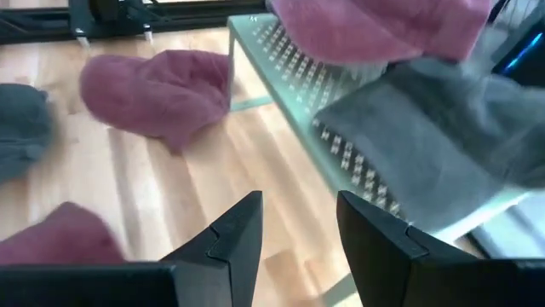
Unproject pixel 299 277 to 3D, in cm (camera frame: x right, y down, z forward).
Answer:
(2.5, 14.2, 31.6)

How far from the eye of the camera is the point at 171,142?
0.375m

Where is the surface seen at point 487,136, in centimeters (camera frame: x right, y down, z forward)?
(13.5, -1.1, 17.6)

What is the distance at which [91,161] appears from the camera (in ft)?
1.152

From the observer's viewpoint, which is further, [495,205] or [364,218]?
[495,205]

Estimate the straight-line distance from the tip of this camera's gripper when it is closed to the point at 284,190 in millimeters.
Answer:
273

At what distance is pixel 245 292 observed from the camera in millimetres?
74

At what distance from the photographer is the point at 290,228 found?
350 mm

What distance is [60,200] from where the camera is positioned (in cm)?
31.6

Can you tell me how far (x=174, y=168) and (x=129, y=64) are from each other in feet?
0.565

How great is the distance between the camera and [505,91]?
21.4 cm

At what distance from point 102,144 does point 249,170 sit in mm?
201

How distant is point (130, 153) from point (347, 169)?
29.3 centimetres

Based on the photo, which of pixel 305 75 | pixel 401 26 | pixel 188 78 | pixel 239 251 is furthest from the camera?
pixel 188 78

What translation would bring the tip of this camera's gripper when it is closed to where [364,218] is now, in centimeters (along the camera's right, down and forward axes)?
(1.4, 0.0, -3.0)

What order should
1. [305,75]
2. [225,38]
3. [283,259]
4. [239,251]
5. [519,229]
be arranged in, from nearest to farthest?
[239,251] < [305,75] < [283,259] < [225,38] < [519,229]

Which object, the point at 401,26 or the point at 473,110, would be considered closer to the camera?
the point at 473,110

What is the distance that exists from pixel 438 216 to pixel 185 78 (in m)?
0.380

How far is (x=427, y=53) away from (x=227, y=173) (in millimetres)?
270

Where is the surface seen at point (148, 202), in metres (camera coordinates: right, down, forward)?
(-0.158, 0.059, 0.335)

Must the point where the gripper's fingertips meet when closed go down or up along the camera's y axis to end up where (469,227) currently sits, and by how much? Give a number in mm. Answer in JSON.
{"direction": "down", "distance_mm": 36}

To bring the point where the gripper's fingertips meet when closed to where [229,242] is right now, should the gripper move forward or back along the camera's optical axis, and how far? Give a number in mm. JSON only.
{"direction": "back", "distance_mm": 44}

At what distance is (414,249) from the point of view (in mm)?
61

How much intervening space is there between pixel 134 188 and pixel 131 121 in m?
0.099

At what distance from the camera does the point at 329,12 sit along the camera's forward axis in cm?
26.0

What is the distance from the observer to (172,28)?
1.772 ft

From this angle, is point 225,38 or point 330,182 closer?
point 330,182
